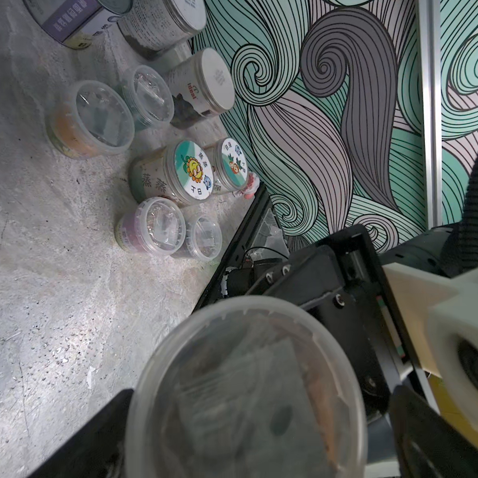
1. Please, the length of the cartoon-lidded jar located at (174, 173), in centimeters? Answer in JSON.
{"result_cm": 11.4}
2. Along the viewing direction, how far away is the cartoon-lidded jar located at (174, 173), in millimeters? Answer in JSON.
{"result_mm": 335}
